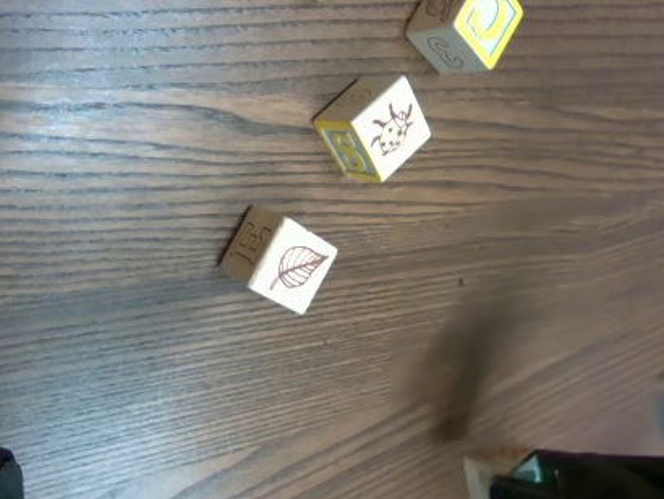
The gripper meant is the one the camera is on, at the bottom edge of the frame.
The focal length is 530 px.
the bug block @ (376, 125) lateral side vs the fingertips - Right
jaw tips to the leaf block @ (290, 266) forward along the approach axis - 11.6 cm
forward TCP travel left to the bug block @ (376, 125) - 14.1 cm
